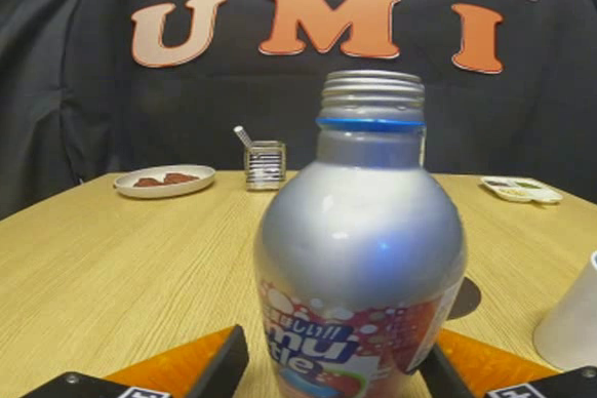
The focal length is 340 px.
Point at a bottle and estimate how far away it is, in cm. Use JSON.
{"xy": [359, 274], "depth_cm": 8.4}
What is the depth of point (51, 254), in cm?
28.4
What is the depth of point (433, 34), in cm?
62.8
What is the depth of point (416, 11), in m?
0.608
